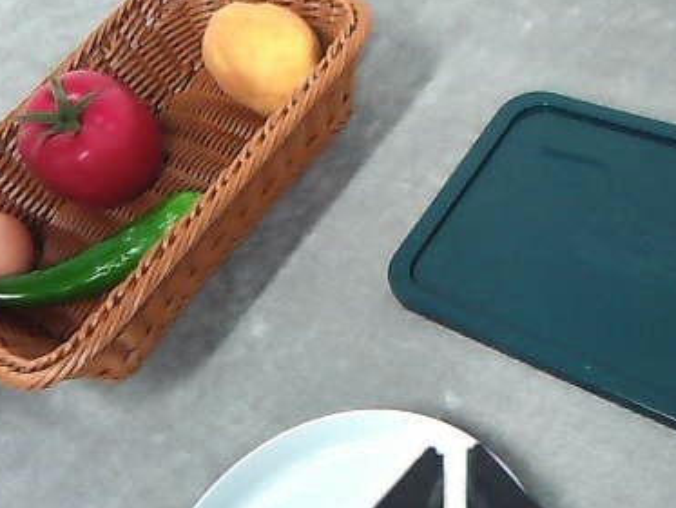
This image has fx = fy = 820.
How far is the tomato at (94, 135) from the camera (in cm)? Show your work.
Real size ~ 7.8 cm
Edge pixels: (48, 188), (134, 91)
Size in the image = sqrt((134 - 48)**2 + (188 - 91)**2) = 130 px
Distance from the camera = focal length * real size / size in the image = 820 * 7.8 / 130 = 49.2 cm
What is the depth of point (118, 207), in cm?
52.8
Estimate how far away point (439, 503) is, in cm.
10.4
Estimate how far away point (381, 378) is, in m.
0.42
